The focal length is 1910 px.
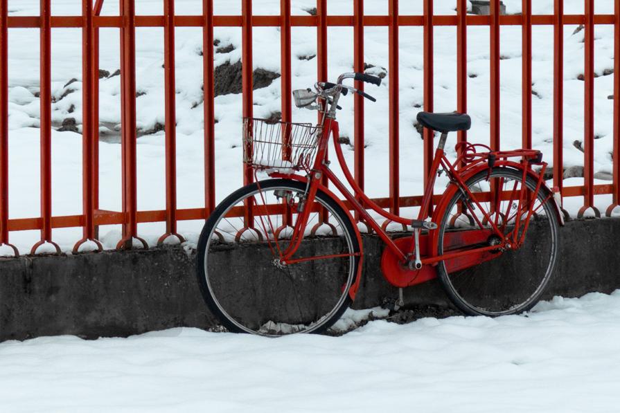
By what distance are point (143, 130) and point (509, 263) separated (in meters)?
6.19

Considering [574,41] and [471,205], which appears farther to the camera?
[574,41]

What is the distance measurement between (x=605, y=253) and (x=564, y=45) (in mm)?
13140

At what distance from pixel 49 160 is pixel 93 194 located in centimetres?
51

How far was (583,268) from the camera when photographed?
11156mm

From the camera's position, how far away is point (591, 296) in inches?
439

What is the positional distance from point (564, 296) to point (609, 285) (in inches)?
15.7

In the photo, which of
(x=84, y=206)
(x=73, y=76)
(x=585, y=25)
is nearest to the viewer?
(x=84, y=206)

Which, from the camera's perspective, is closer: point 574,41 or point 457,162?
point 457,162

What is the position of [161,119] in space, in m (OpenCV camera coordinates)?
(-1.29, -0.76, 16.67)

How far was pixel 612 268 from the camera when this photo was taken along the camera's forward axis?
11.4m

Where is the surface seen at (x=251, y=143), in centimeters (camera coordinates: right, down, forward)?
(-27, -29, 885)

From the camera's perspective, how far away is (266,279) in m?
9.66

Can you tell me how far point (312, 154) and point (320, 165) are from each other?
67 mm

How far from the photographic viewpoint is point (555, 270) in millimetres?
10648

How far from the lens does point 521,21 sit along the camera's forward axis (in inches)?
418

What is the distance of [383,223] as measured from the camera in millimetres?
10078

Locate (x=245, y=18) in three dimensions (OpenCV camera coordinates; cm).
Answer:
(-31, -92, 931)

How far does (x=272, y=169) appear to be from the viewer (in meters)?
8.94

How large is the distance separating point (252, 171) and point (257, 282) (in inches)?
22.3

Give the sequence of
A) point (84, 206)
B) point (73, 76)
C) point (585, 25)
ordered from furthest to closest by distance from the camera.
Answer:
point (73, 76) > point (585, 25) > point (84, 206)

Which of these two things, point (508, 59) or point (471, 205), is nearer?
point (471, 205)

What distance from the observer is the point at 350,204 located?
392 inches
